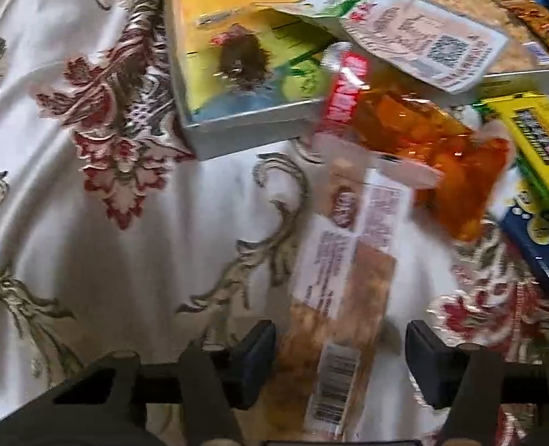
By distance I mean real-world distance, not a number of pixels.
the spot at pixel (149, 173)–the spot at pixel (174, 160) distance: 0.016 m
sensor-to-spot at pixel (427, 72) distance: 0.208 m
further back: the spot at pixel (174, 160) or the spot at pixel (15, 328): the spot at pixel (174, 160)
